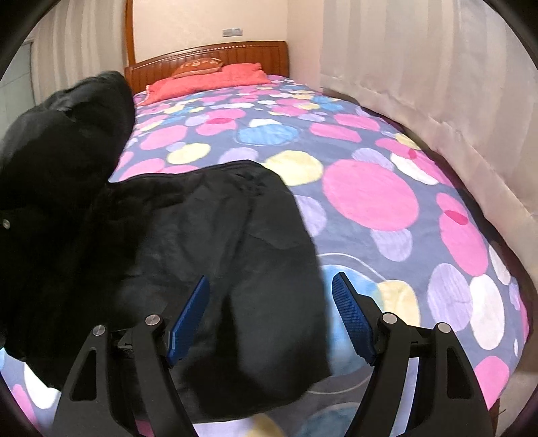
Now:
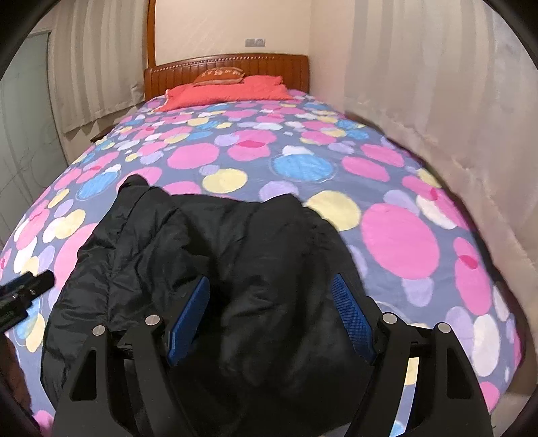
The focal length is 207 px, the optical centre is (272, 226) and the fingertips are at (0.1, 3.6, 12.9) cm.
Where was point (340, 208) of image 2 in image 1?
[301, 165]
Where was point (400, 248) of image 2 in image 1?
[369, 200]
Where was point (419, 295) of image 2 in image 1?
[395, 248]
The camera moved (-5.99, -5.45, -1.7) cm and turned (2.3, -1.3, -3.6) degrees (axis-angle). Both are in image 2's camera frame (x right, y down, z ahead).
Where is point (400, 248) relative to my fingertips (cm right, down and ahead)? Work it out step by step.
Match in image 1: (369, 200)
Lens distortion: too large to triangulate
Depth by eye ≈ 29.0 cm
Right of the camera ≈ 20.8 cm
Down from the camera ≈ 3.7 cm
Offset = (right, down, depth) − fingertips = (20.8, 3.7, 29.0) − (0.1, 3.6, 12.9) = (20.7, 0.1, 16.1) cm
Between the fingers? no
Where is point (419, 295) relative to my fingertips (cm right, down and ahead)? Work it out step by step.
Match in image 1: (395, 248)
Lens distortion: too large to triangulate
Depth by eye ≈ 23.2 cm
Right of the camera ≈ 21.3 cm
Down from the camera ≈ 10.1 cm
Offset = (right, down, depth) − fingertips = (21.3, 10.1, 23.2) − (0.1, 3.6, 12.9) = (21.2, 6.5, 10.3) cm
Between the fingers? no
